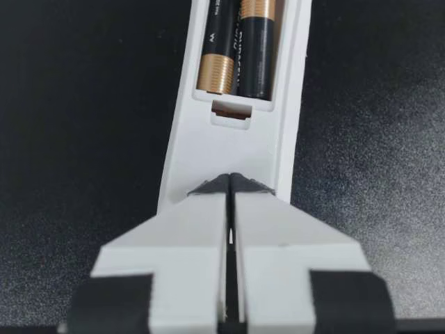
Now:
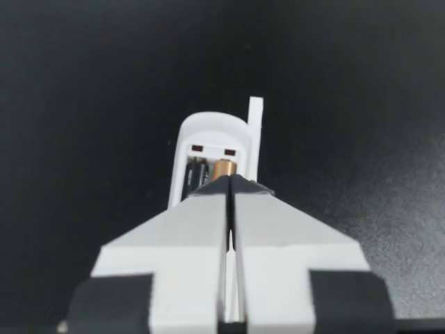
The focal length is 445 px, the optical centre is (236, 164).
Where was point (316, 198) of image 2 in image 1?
[390, 49]
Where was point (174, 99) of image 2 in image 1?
out of view
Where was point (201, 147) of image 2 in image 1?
out of view
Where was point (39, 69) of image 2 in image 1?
out of view
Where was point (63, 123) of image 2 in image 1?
out of view
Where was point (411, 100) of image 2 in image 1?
out of view
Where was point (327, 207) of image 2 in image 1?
[404, 63]
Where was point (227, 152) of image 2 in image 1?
out of view
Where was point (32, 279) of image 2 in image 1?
[1, 142]
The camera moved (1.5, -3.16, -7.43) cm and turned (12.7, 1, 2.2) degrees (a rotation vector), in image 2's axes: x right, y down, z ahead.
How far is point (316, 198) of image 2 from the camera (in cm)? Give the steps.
In image 1: (390, 49)
Lens distortion: small
With the camera's turn undone = (390, 49) rotated by (-12.7, -1, -2.2) degrees = (374, 145)
Shift in x = 374 - 316 = 58 px
Pixels from centre = 374 - 236 = 138 px
Depth = (focal length · move right - pixels from centre · move ahead) / shift = (445 · 1.5 - 138 · (-7.43)) / 58 = (667.5 - (-1025.34)) / 58 = 1692.84 / 58 = 29.2 cm
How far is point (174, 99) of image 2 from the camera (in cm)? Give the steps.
In image 1: out of view, so can't triangulate
Estimated depth ≈ 30.5 cm
